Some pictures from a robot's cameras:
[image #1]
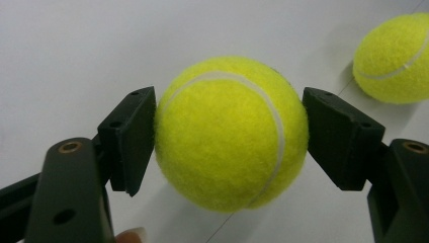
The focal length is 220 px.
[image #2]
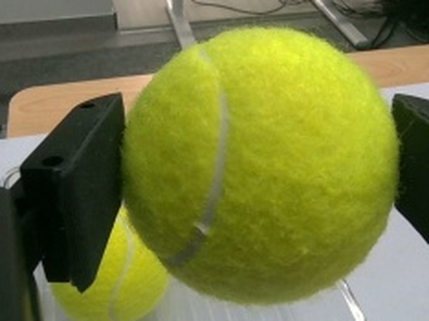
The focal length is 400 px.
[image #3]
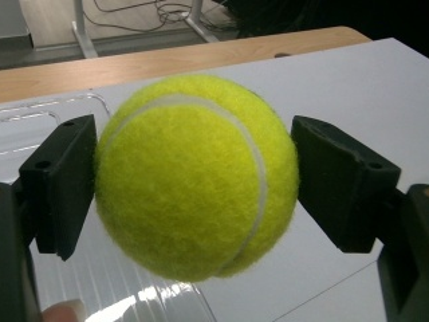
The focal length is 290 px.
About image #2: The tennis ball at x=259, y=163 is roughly 6.6 cm across.
